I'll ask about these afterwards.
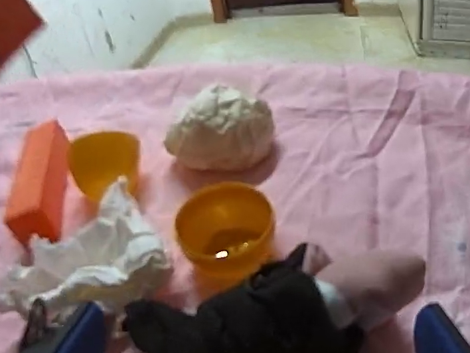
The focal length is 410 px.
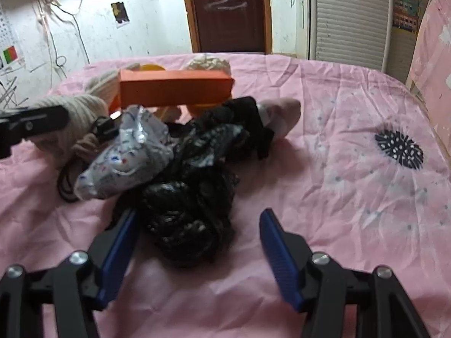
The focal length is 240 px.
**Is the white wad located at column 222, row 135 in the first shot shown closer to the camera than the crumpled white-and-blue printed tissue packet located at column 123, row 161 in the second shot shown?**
No

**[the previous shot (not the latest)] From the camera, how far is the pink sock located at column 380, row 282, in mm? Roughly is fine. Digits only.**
117

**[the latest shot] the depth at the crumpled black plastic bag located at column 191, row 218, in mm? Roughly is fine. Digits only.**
102

